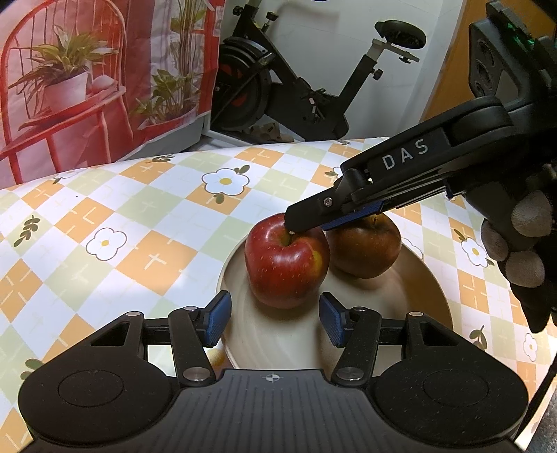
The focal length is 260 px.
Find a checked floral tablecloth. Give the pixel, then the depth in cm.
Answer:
[146,223], 23.0 cm

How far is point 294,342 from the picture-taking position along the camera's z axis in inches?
6.62

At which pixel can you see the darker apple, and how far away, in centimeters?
(366, 249), 18.7 centimeters

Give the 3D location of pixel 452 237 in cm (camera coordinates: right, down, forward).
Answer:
(24.4, 0.5, 30.6)

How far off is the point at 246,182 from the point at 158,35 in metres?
0.801

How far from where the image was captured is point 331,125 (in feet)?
3.563

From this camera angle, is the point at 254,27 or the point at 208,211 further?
the point at 254,27

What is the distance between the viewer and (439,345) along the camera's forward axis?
0.070 m

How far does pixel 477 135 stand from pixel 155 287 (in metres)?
0.222

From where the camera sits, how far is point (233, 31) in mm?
989

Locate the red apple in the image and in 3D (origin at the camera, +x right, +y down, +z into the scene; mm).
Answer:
(284, 265), at (3, 17, 140)

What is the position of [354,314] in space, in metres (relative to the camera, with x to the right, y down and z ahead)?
(0.031, 0.034, 0.100)

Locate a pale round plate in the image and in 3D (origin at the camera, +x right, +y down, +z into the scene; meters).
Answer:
(428,293), at (0.132, 0.053, 0.197)

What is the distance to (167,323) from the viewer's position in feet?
0.295

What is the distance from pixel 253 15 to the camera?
34.80 inches

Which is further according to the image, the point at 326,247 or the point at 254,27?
the point at 254,27

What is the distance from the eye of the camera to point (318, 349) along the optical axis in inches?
6.58

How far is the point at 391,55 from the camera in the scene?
969 mm

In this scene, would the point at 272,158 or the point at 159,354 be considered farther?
the point at 272,158

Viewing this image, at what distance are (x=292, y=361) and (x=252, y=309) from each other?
1.78 inches

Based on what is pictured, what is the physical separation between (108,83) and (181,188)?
0.656 meters
